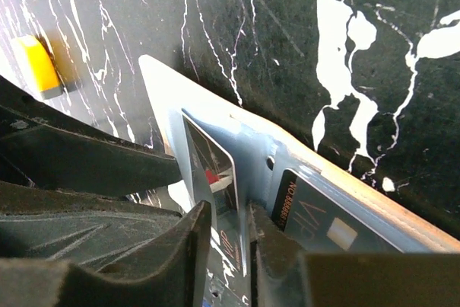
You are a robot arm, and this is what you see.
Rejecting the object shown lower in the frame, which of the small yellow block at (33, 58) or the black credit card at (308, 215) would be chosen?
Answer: The small yellow block
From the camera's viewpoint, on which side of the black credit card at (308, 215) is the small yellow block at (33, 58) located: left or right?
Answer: Left
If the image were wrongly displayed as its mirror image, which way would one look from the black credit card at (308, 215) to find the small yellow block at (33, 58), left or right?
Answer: Right
